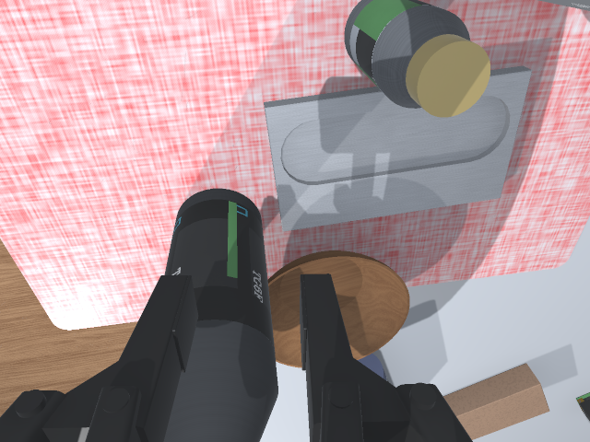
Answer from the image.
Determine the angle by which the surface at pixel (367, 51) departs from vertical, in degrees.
0

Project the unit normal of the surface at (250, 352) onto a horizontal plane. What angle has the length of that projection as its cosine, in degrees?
0

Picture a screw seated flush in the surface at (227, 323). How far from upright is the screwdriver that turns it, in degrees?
89

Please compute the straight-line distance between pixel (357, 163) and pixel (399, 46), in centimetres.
11.7

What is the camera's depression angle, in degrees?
54

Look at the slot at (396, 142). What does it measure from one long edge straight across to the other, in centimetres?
4.9

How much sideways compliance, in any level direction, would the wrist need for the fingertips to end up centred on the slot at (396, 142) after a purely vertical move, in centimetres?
10.9

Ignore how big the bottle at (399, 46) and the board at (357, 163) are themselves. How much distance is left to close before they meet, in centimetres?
1.0

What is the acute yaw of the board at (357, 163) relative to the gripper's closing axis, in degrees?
6

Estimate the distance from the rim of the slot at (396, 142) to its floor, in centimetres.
0.5

